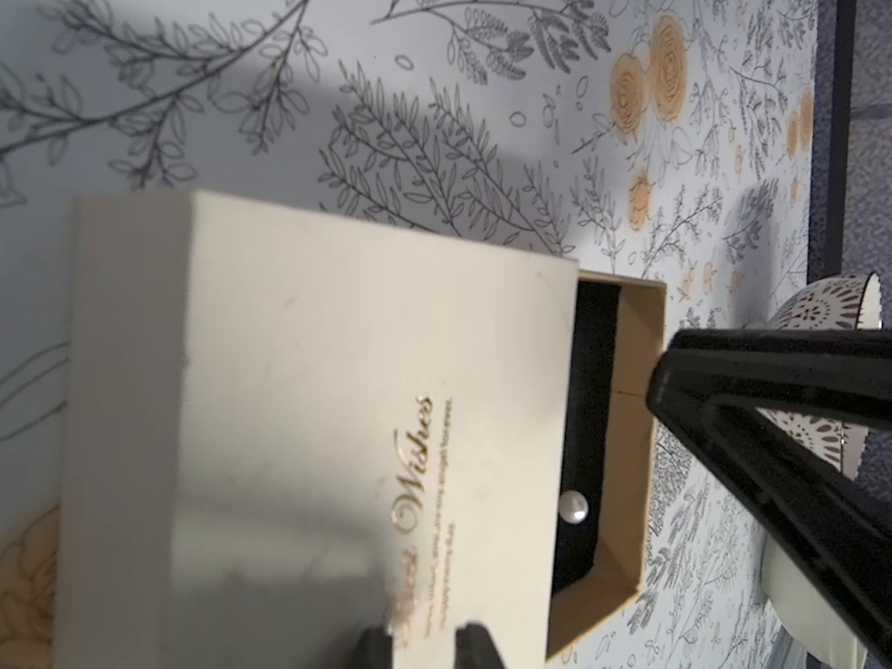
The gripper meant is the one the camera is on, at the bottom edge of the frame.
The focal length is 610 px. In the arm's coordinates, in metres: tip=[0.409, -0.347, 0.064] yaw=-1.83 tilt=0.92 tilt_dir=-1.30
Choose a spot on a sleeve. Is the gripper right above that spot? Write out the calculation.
Sleeve: at (289, 482)
Where the gripper would land: (260, 569)
Offset right in the image ≈ -0.021 m, ignoring height (the point only appears right of the landing spot because of the viewpoint)
Offset up in the image ≈ 0.030 m
Image right, in the arm's axes = (cos(yaw), sin(yaw)) = (cos(-1.83), sin(-1.83)) = (-0.256, -0.967)
Image up, in the arm's axes = (-sin(yaw), cos(yaw)) = (0.967, -0.256)
Move = offset right * image right + offset up * image up = -0.021 * (-0.256, -0.967) + 0.030 * (0.967, -0.256) = (0.034, 0.013) m
Target = tip + move = (0.409, -0.347) + (0.034, 0.013) = (0.443, -0.334) m
Distance to move = sqrt(0.034^2 + 0.013^2) = 0.036 m
Lined up (within 0.02 m)? 0.036 >= 0.02, so no
